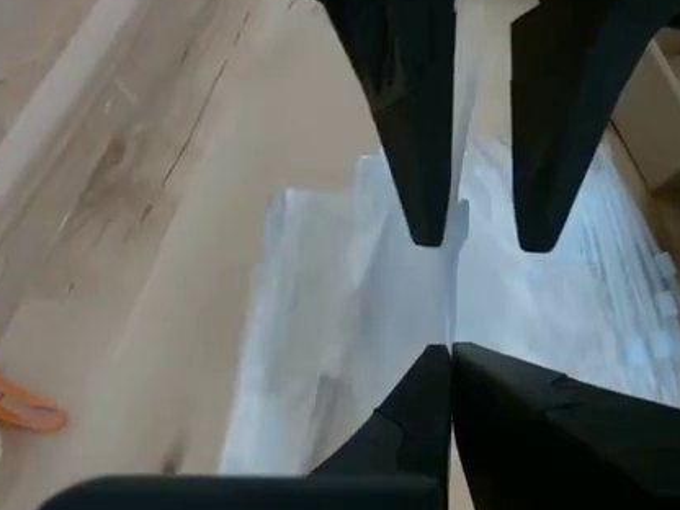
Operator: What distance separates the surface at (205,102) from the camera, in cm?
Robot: About 30.0 cm
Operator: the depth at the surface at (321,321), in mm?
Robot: About 257 mm
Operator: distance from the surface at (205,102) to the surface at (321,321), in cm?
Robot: About 13.9 cm
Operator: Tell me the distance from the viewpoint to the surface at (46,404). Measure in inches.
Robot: About 8.9 in
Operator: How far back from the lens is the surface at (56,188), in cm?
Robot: About 26.7 cm
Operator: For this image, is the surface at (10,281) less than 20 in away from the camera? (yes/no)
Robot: Yes
